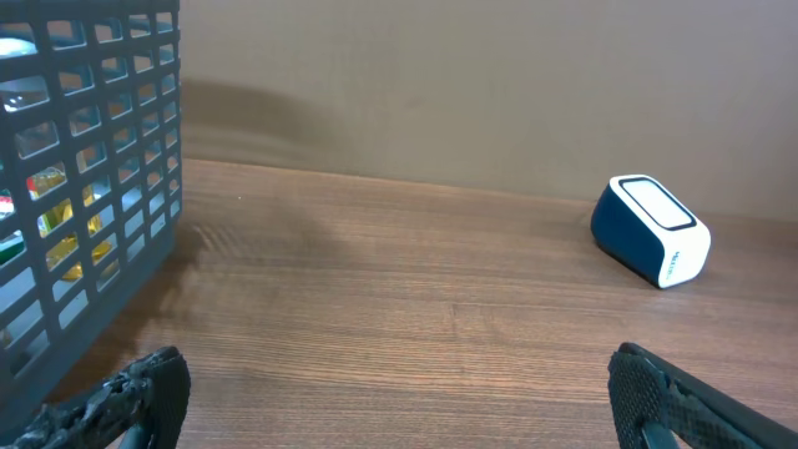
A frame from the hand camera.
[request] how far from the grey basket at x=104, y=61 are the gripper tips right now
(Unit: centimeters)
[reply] 26.9 centimetres
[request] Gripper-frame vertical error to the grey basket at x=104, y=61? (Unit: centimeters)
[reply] up: 5.4 centimetres
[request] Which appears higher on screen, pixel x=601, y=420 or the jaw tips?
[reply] the jaw tips
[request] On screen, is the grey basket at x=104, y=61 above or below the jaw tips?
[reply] above
